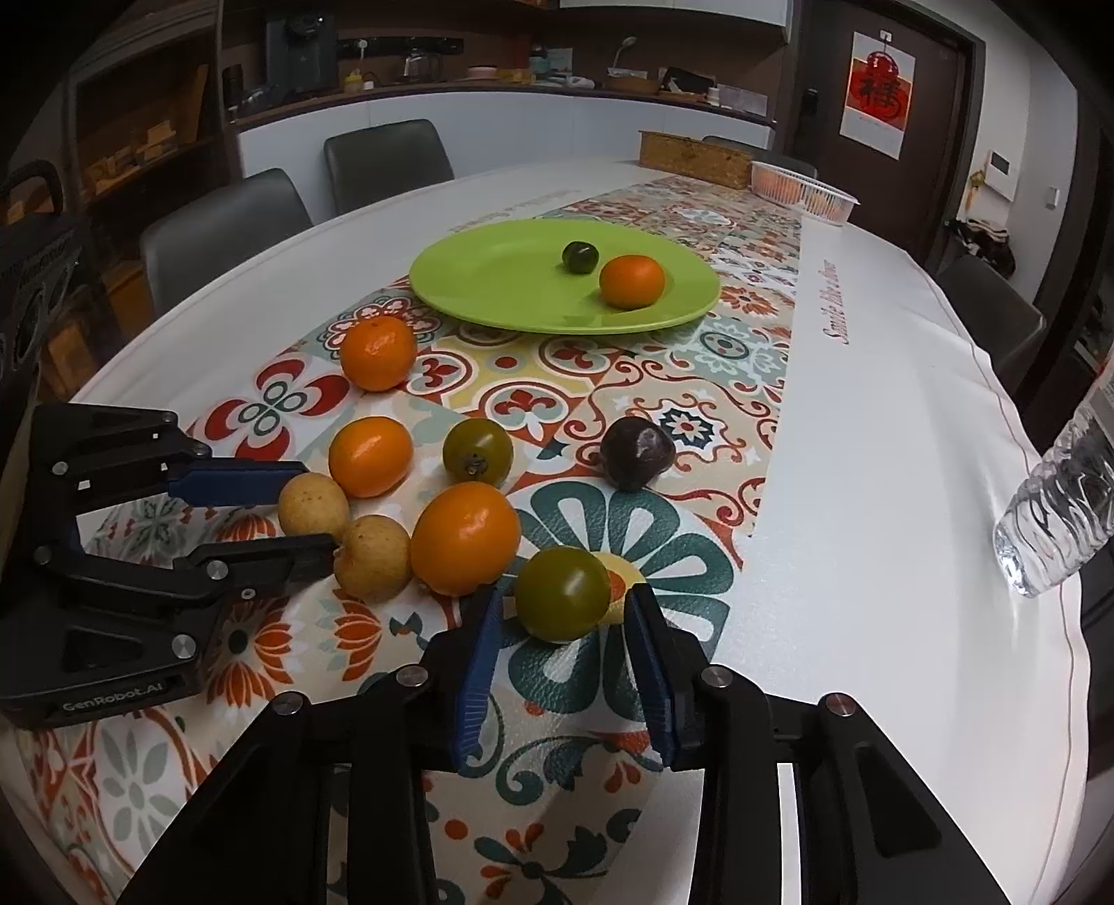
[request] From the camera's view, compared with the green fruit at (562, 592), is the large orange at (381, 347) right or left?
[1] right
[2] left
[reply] [2] left
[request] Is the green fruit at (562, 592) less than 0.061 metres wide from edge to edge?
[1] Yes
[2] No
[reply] [1] Yes
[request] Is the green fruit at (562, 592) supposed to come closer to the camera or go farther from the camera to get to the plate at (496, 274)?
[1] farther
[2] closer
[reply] [1] farther
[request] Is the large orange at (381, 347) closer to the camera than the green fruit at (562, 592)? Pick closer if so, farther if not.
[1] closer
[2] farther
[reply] [2] farther
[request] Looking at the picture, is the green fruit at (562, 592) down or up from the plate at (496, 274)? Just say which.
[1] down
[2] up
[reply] [1] down
